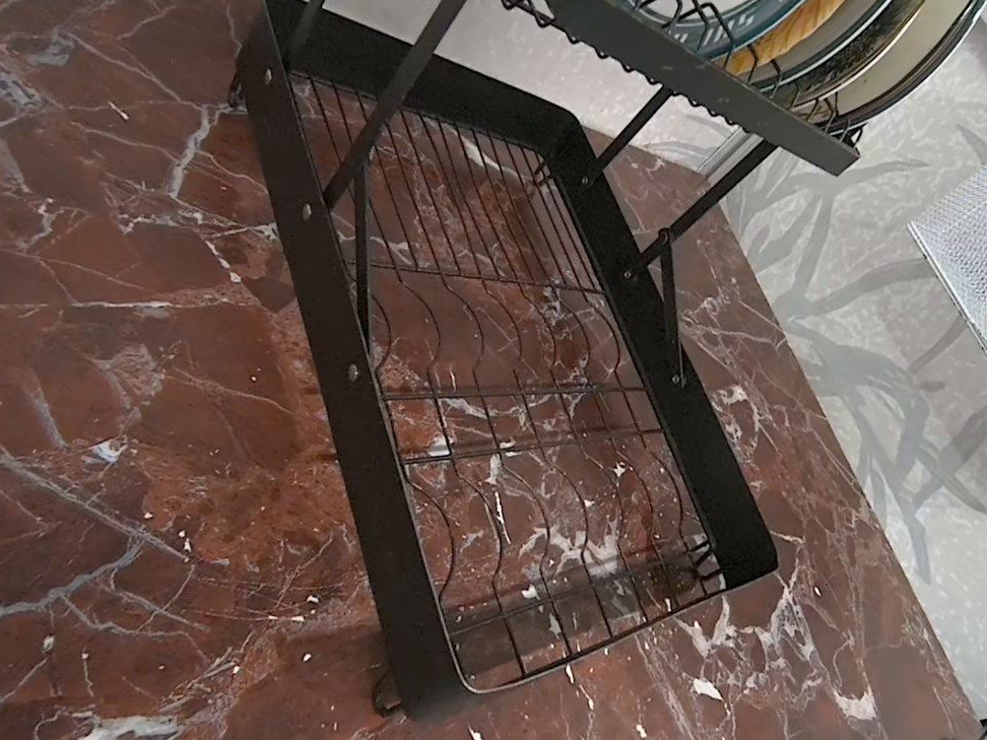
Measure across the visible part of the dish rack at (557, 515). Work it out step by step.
Actual size ≈ 33.8 cm
Edge pixels: (294, 282), (853, 148)
Size in pixels = sqrt((853 - 294)^2 + (282 - 148)^2) = 575 px
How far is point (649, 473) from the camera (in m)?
0.552
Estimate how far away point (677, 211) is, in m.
0.841
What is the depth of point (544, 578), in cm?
43.2
